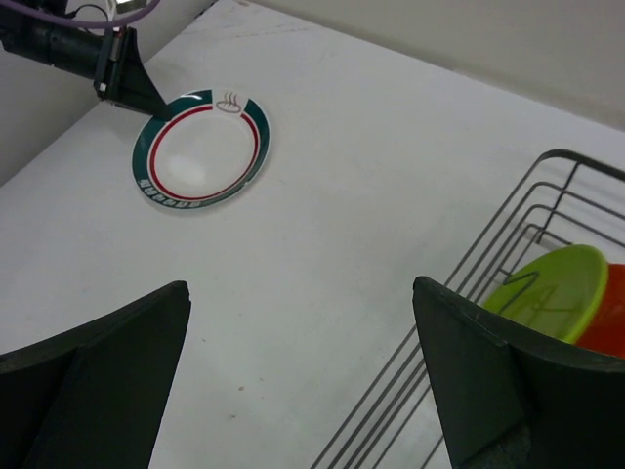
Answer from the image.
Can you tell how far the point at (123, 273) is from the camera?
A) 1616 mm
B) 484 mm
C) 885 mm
B)
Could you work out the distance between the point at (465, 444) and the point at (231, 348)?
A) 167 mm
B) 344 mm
B)
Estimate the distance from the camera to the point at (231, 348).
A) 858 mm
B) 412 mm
B)
